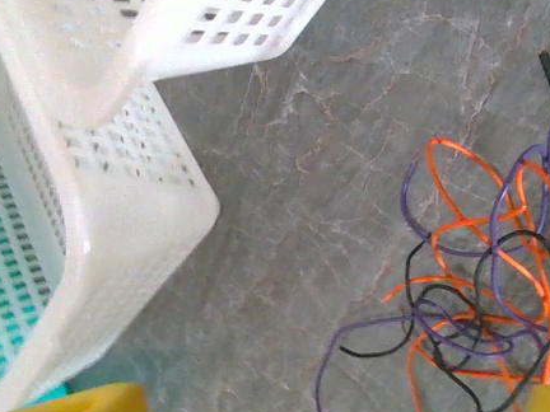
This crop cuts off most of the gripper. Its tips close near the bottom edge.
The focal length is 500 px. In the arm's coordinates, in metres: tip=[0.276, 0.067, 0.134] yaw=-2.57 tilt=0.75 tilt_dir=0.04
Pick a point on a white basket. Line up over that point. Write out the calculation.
White basket: at (26, 275)
Spot straight below the gripper: (533, 291)
Error right in the picture: about -0.372 m
Error up in the picture: about -0.037 m, after correcting for the viewing angle (in raw pixels, the point is above the landing spot)
Picture right, in the arm's axes = (cos(yaw), sin(yaw)) = (cos(-2.57), sin(-2.57)) = (-0.841, -0.541)
Picture up, in the arm's axes = (-sin(yaw), cos(yaw)) = (0.541, -0.841)
Move = error right * picture right + error up * picture up = -0.372 * (-0.841, -0.541) + (-0.037) * (0.541, -0.841) = (0.293, 0.232) m
Target = tip + move = (0.276, 0.067) + (0.293, 0.232) = (0.569, 0.299) m
Length of the move = sqrt(0.293^2 + 0.232^2) = 0.374 m
Lined up before moving (within 0.02 m)? 0.374 >= 0.02, so no
